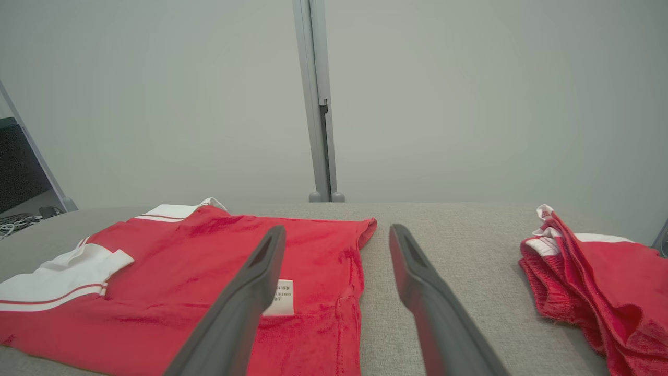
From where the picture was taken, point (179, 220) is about 0.42 meters away.
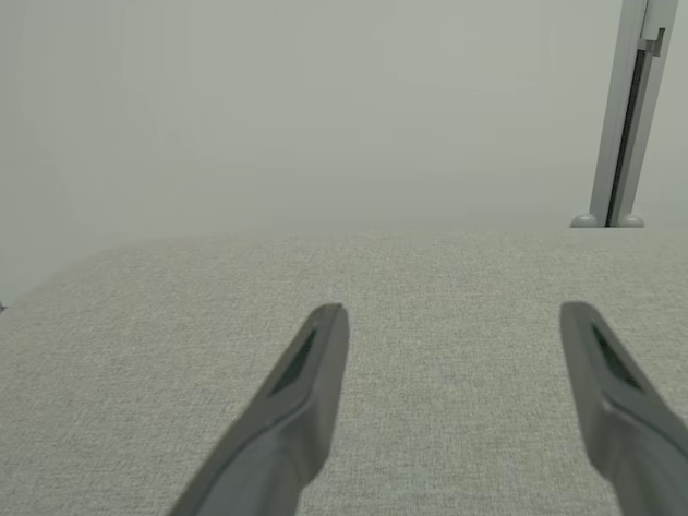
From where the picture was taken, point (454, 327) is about 0.33 meters away.
